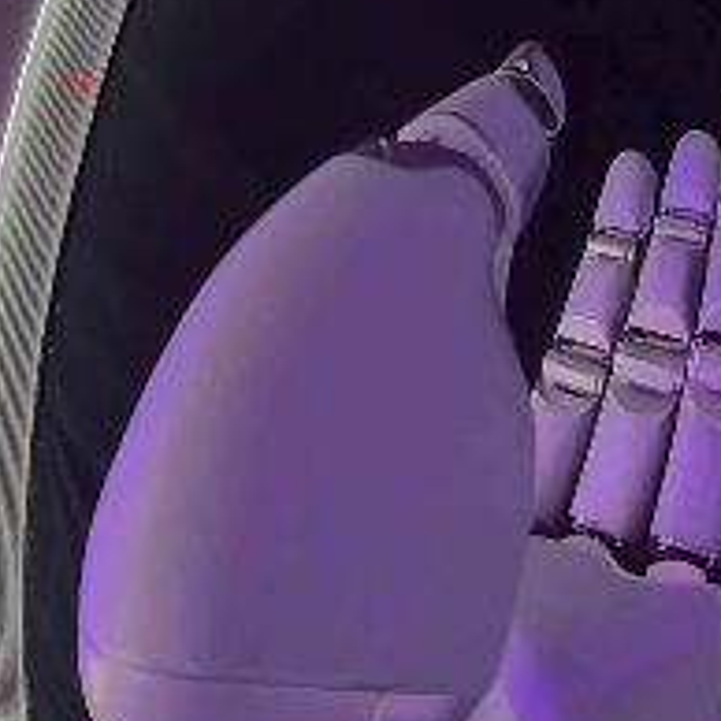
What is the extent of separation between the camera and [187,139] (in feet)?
3.042

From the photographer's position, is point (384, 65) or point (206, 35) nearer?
point (384, 65)

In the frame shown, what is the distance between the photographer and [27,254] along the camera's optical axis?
111.7cm

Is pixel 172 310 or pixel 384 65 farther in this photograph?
pixel 172 310

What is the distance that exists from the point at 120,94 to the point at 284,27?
52.9 centimetres

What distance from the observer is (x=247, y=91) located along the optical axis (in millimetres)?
851

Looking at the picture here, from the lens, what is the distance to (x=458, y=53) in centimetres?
63.4

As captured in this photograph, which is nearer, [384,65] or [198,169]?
[384,65]

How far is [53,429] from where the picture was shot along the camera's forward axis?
1.108 m

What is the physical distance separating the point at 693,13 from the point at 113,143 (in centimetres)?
117.2

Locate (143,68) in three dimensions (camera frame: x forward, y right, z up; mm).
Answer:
(1058, -527, 513)

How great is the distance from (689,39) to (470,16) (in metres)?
0.305

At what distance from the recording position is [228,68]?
0.887 metres

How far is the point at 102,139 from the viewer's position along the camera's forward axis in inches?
44.03

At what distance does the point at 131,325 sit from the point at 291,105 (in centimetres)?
47.0

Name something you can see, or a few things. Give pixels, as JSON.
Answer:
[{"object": "open palm", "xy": [678, 466]}]

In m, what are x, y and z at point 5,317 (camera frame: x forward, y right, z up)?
(1.104, -0.870, 0.045)

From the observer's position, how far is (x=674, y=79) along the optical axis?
475mm
